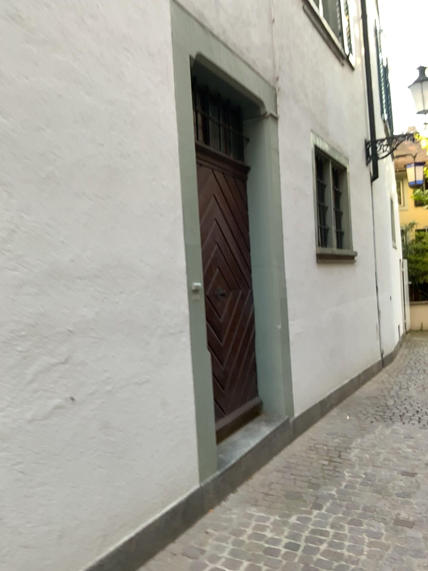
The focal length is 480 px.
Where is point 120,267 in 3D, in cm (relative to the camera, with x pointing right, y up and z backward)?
(-47, 6, -241)

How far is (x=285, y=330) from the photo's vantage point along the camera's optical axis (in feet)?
14.6

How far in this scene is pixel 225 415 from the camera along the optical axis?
3.84 meters

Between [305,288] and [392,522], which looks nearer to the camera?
[392,522]

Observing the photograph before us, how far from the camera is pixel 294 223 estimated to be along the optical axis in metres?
4.73

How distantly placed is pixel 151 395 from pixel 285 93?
3.44 meters

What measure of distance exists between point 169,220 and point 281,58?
2.80 m

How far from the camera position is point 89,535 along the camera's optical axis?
83.1 inches

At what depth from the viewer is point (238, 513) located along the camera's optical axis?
112 inches

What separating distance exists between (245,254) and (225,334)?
81cm

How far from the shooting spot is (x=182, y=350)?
2887mm

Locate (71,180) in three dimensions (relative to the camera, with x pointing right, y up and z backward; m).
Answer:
(-0.63, 0.44, -2.12)

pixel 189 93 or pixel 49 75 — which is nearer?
pixel 49 75

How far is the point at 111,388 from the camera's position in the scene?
2.30 metres

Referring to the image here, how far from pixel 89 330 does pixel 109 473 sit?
68cm

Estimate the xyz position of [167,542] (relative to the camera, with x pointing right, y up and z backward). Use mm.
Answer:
(-242, -1388, -2533)

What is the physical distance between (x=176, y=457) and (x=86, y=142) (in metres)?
1.78

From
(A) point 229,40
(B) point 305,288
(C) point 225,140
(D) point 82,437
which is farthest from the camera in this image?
(B) point 305,288

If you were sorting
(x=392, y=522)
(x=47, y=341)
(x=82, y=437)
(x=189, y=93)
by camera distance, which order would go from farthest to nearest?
1. (x=189, y=93)
2. (x=392, y=522)
3. (x=82, y=437)
4. (x=47, y=341)

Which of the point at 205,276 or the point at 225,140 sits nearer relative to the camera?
the point at 205,276

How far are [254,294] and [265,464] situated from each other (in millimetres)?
1479

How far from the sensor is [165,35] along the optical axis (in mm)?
2812

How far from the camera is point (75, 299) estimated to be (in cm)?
212
